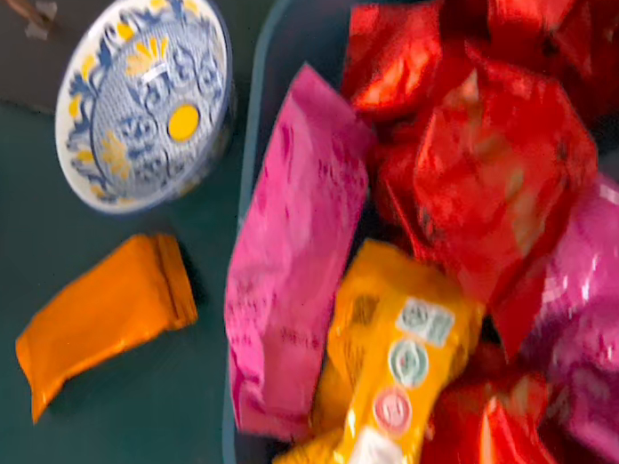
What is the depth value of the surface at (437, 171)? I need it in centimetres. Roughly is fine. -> about 23 centimetres
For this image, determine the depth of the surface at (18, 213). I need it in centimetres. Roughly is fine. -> about 41 centimetres
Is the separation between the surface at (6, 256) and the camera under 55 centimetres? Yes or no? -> yes
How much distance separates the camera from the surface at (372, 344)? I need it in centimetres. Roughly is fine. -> about 23 centimetres
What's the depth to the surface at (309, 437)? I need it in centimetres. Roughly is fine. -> about 24 centimetres
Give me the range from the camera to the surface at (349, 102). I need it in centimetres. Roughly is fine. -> about 28 centimetres
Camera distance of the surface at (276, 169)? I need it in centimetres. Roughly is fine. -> about 25 centimetres
